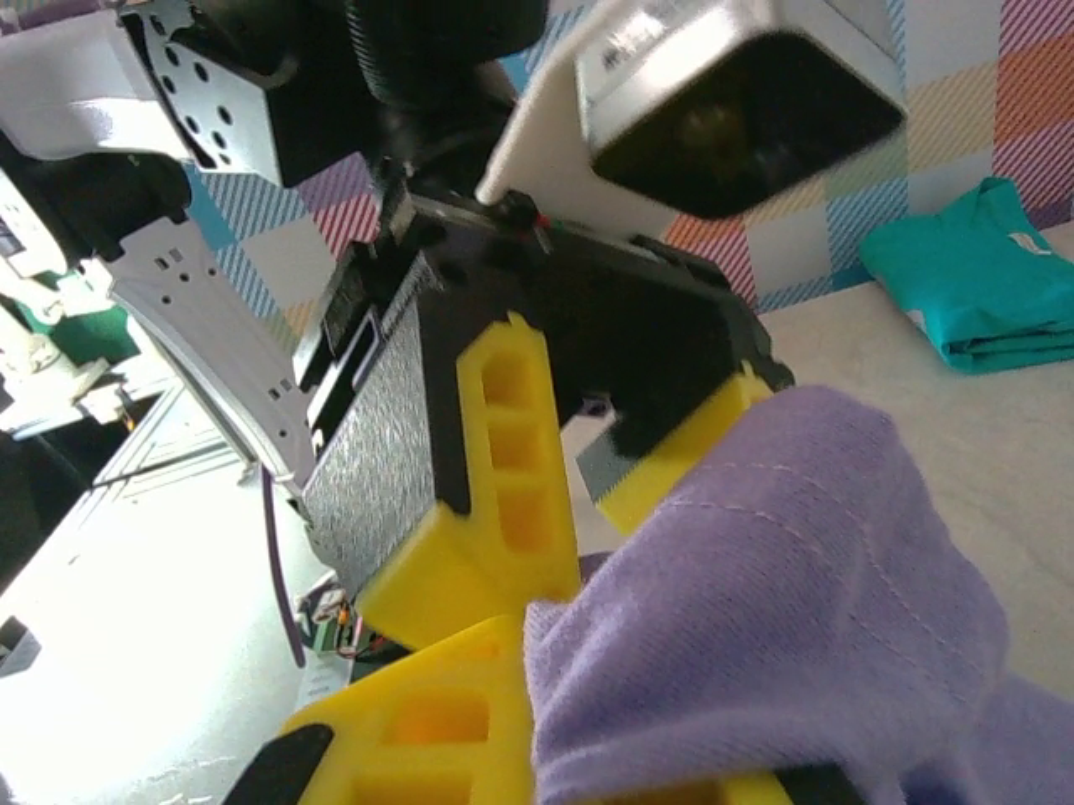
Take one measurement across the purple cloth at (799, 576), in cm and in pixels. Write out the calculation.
Actual size ≈ 4.1 cm
Opposite edges: (799, 389), (799, 765)
Size in the image = 765 - 389 = 376 px
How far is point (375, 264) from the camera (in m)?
0.140
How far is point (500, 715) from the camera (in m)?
0.066
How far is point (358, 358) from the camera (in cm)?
13.7
